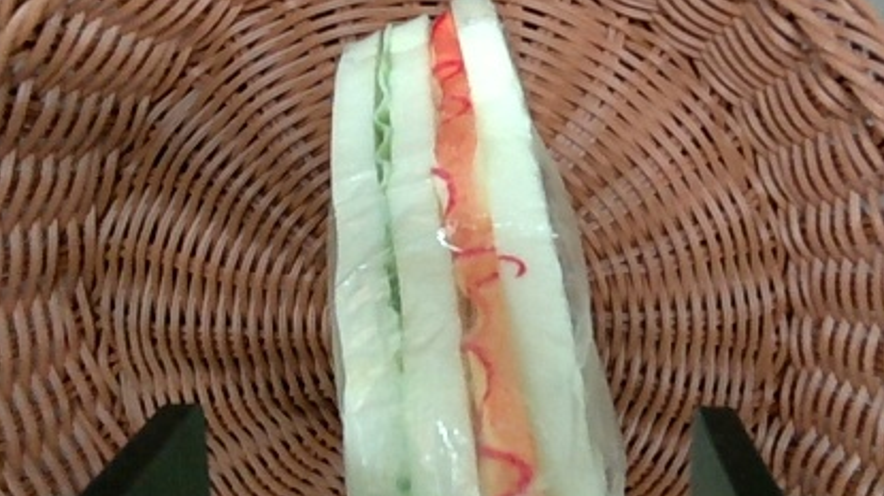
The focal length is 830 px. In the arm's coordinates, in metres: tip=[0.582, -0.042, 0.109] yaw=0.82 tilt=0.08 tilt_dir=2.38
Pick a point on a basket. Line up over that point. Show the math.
Basket: at (86, 167)
Spot straight below the gripper: (455, 420)
Offset right in the image ≈ -0.116 m
Offset up in the image ≈ 0.044 m
Image right, in the arm's axes = (cos(yaw), sin(yaw)) = (cos(0.82), sin(0.82)) = (0.682, 0.731)
Image up, in the arm's axes = (-sin(yaw), cos(yaw)) = (-0.731, 0.682)
Move = offset right * image right + offset up * image up = -0.116 * (0.682, 0.731) + 0.044 * (-0.731, 0.682) = (-0.111, -0.055) m
Target = tip + move = (0.582, -0.042) + (-0.111, -0.055) = (0.471, -0.097) m
Length of the move = sqrt((-0.111)^2 + (-0.055)^2) = 0.124 m
Lined up already (within 0.02 m)? 0.124 >= 0.02, so no
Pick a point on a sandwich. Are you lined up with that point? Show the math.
Sandwich: at (463, 326)
Spot straight below the gripper: (455, 420)
Offset right in the image ≈ 0.002 m
Offset up in the image ≈ 0.018 m
Image right, in the arm's axes = (cos(yaw), sin(yaw)) = (cos(0.82), sin(0.82)) = (0.682, 0.731)
Image up, in the arm's axes = (-sin(yaw), cos(yaw)) = (-0.731, 0.682)
Move = offset right * image right + offset up * image up = 0.002 * (0.682, 0.731) + 0.018 * (-0.731, 0.682) = (-0.012, 0.014) m
Target = tip + move = (0.582, -0.042) + (-0.012, 0.014) = (0.570, -0.028) m
Length of the move = sqrt((-0.012)^2 + 0.014^2) = 0.018 m
Lined up (within 0.02 m)? 0.018 < 0.02, so yes
